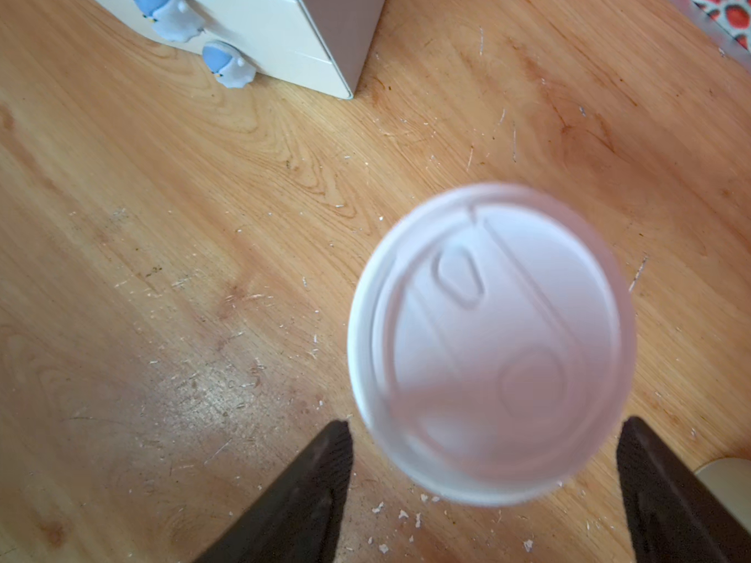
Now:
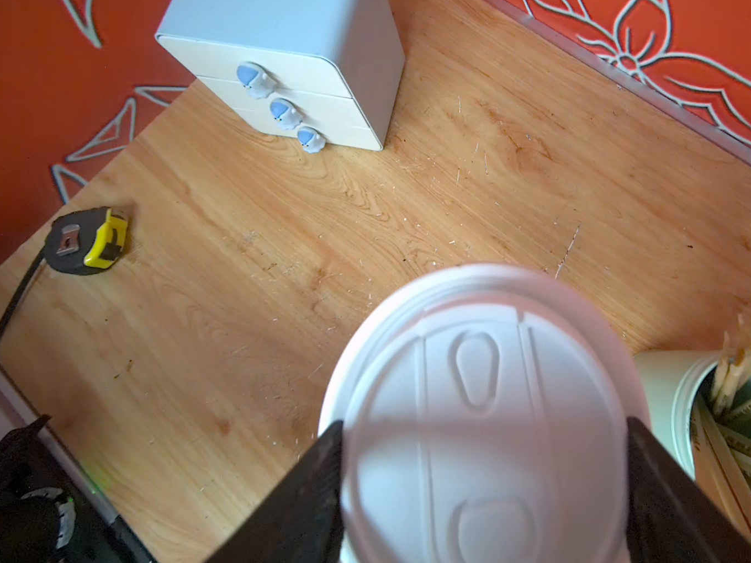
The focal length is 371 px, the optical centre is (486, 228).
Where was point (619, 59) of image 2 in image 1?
[724, 9]
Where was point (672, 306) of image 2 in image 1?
out of view
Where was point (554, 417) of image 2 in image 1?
moved
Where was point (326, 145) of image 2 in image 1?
[257, 78]
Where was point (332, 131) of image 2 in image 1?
[264, 55]
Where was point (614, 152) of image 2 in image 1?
[704, 152]
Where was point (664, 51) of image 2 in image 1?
out of view
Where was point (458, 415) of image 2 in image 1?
moved
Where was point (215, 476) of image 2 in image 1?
out of view
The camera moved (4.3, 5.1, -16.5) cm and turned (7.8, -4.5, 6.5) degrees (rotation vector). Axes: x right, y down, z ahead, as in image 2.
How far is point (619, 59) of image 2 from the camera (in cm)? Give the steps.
Same point in image 1: (724, 9)
Lens distortion: small, but non-square pixels can throw off triangulation
Depth by eye ≈ 51.5 cm
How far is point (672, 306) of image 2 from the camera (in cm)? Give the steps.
Same point in image 1: out of view, so can't triangulate
Depth by eye ≈ 42.0 cm
